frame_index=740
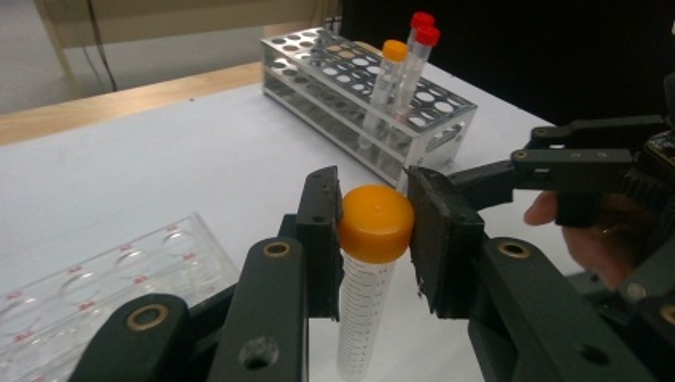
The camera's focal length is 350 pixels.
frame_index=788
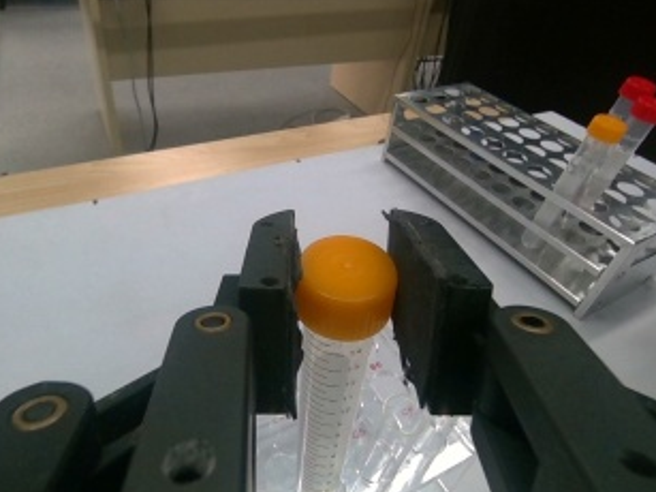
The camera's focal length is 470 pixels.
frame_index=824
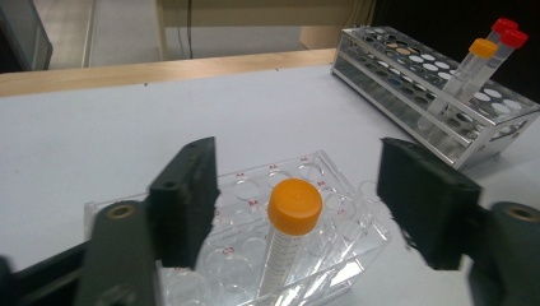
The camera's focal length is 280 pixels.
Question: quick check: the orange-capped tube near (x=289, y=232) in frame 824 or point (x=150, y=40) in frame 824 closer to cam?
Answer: Should be the orange-capped tube near (x=289, y=232) in frame 824.

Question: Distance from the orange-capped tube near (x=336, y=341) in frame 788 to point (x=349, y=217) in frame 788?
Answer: Approximately 324 mm.

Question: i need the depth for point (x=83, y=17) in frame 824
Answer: Roughly 2234 mm.

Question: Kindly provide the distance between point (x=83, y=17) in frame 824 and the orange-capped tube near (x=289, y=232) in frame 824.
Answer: Roughly 2854 mm.

